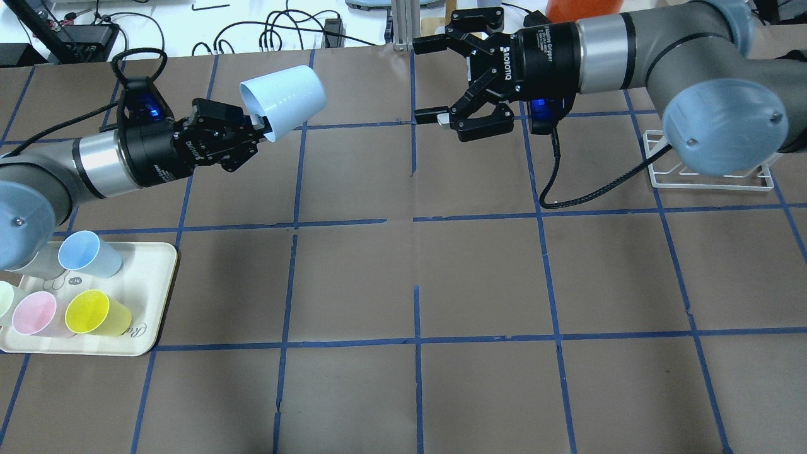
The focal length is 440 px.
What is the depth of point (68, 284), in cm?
86.7
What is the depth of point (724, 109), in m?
0.331
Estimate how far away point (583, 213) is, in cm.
86.9
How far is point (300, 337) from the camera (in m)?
0.799
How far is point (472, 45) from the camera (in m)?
0.476
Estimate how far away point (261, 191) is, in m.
0.936
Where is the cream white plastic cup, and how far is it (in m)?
(7, 307), 0.772 m
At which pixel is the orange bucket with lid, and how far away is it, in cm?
(557, 11), 112.0 cm
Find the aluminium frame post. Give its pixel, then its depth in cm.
(406, 14), 97.3 cm
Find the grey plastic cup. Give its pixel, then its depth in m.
(46, 265), 0.839 m
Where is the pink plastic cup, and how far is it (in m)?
(38, 313), 0.795 m
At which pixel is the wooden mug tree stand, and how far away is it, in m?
(430, 24), 1.197 m
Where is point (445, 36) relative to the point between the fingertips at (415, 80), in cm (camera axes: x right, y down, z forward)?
3.4, -4.9, -0.1
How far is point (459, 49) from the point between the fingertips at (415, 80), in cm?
6.4
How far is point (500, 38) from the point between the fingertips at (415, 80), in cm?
10.2
